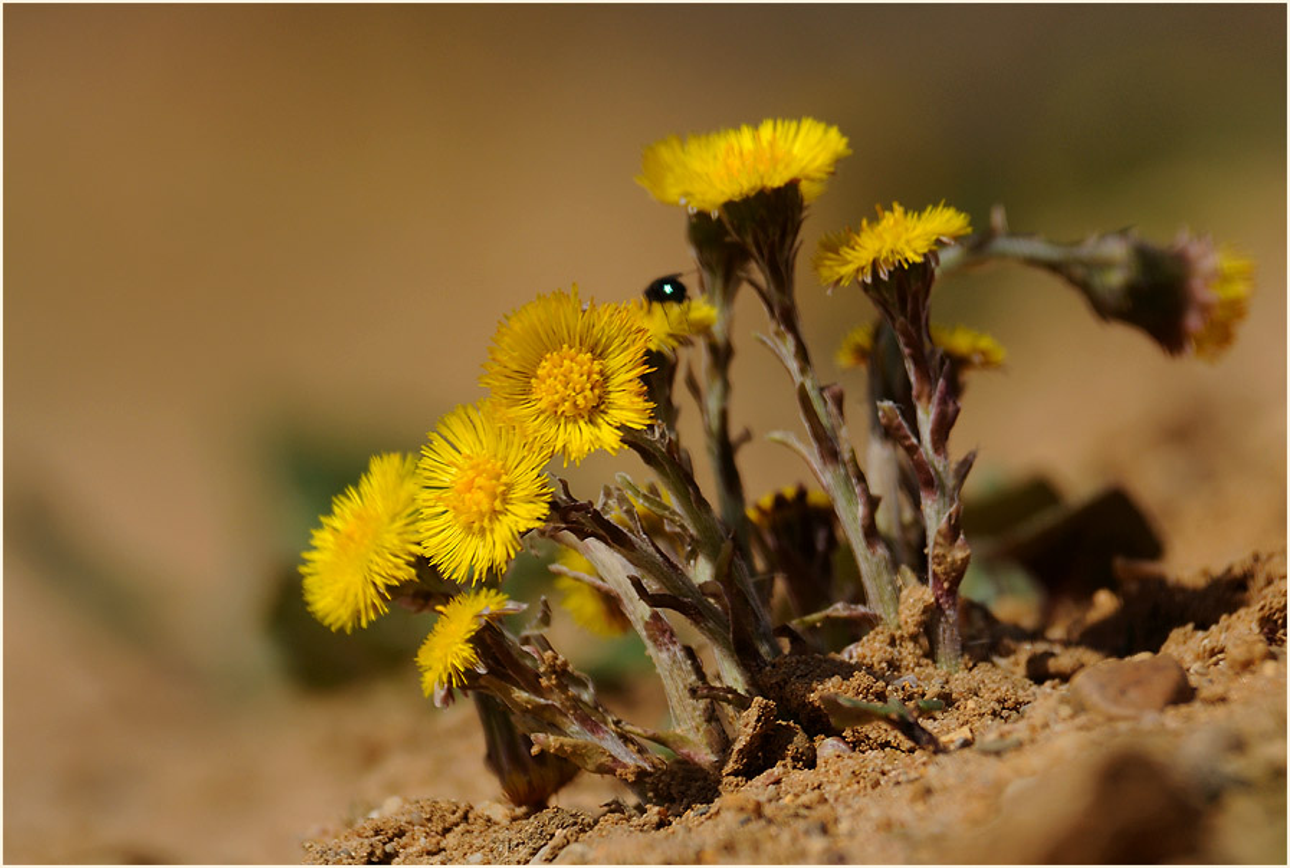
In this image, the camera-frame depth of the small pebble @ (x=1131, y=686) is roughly 7.2 inches.
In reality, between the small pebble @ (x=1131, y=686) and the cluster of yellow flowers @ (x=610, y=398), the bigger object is the cluster of yellow flowers.
